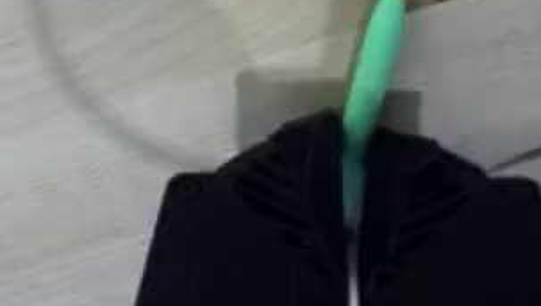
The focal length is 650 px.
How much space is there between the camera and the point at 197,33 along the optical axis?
0.635 ft

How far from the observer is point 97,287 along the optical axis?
235 millimetres

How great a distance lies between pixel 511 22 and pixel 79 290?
0.167m

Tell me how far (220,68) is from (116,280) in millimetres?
85

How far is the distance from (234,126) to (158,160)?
2.7cm

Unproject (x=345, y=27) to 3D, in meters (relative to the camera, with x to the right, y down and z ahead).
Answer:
(0.022, -0.037, 0.189)

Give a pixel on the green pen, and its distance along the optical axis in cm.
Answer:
[372,83], 18.7 cm

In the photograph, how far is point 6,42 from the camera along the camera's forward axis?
0.653 ft

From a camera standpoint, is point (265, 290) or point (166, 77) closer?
point (265, 290)

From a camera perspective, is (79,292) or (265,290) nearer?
(265,290)

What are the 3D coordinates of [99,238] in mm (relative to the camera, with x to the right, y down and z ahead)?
(-55, 28, 227)

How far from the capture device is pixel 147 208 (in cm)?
22.0

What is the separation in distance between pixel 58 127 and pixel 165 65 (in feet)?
0.130

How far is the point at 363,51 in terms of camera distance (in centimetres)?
19.1

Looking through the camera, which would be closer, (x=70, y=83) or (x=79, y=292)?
(x=70, y=83)

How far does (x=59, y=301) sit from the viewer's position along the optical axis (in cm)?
23.9

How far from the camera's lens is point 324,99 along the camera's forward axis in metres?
0.199

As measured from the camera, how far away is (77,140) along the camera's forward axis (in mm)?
211
